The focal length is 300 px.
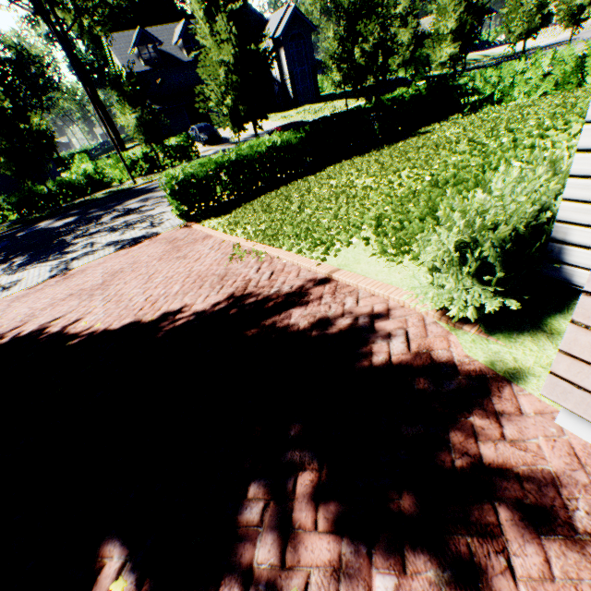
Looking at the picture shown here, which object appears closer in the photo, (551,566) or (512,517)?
(551,566)

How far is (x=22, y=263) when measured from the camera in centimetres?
1163

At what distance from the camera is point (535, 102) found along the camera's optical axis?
10.8 meters

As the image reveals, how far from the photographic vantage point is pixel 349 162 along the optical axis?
1177cm

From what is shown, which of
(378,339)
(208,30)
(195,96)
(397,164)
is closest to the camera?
(378,339)

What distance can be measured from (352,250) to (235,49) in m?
11.0

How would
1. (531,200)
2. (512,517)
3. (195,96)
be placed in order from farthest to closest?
1. (195,96)
2. (531,200)
3. (512,517)

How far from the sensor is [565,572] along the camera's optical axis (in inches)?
54.4

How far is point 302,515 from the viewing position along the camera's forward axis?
1835mm

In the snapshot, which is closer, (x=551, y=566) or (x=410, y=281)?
(x=551, y=566)

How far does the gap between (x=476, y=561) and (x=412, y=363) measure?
4.32 feet

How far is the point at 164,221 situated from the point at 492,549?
12.8 metres

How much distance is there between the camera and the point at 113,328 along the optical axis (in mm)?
4820

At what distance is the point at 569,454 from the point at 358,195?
644 cm

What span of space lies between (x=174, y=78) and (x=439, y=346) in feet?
141

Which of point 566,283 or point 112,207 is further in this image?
point 112,207

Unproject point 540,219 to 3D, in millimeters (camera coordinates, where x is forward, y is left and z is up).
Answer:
(2467, -2047, 636)

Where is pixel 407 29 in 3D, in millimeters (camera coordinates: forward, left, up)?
(26625, -10109, 24004)

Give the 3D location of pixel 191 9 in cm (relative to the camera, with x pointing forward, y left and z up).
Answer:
(1129, 397, 1092)

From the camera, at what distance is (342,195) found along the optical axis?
298 inches

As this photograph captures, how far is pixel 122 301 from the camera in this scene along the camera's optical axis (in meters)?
5.80

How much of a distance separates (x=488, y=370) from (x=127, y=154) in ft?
88.2

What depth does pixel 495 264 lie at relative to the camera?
2.21 metres
